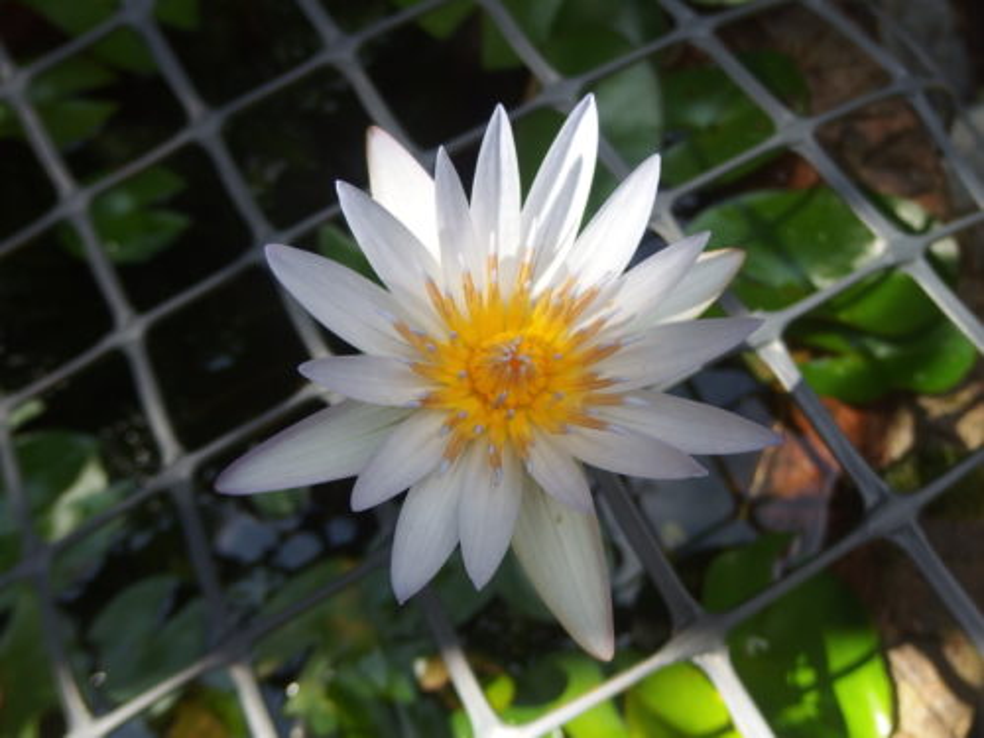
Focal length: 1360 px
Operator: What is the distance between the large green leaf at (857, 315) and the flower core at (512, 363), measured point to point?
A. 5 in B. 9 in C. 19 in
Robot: A
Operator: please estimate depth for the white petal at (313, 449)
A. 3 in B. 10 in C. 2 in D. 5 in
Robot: B
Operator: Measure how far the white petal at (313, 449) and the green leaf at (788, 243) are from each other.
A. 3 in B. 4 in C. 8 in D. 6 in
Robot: D
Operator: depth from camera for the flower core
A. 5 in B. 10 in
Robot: B
